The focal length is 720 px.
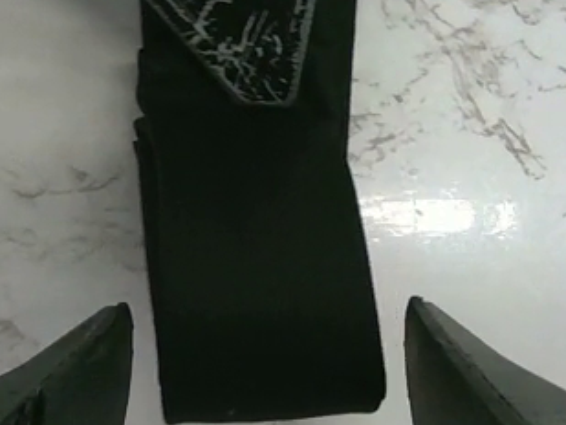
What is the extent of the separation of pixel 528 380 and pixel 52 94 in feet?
0.368

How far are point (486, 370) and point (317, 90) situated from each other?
2.85 inches

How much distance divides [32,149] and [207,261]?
0.052 meters

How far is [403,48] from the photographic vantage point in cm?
16.6

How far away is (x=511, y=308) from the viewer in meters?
0.185

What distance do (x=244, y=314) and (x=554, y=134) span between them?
0.093 meters

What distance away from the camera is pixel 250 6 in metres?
0.132

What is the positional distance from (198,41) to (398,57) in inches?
2.06

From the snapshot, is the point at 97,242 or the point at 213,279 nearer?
the point at 213,279

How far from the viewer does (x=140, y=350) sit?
0.564 feet

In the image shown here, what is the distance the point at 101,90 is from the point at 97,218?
0.095ft

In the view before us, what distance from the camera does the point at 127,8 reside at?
0.154 meters

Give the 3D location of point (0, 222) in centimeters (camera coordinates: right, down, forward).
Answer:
(-6.3, 0.2, 16.0)

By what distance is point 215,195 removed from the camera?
0.462 ft

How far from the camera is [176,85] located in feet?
0.484

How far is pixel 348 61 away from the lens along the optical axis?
0.524 ft

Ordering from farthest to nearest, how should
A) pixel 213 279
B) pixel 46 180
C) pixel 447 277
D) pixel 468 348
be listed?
pixel 447 277 > pixel 46 180 > pixel 213 279 > pixel 468 348

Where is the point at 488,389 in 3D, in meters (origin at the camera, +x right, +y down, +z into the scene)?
(0.028, 0.024, 0.097)

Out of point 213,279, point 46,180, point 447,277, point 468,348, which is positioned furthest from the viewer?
point 447,277

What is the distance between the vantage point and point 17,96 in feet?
0.508

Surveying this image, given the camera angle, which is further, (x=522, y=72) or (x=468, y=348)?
(x=522, y=72)

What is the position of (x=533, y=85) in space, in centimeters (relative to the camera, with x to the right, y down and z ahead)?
(6.0, -3.0, 17.3)

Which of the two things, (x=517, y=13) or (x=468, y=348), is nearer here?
(x=468, y=348)
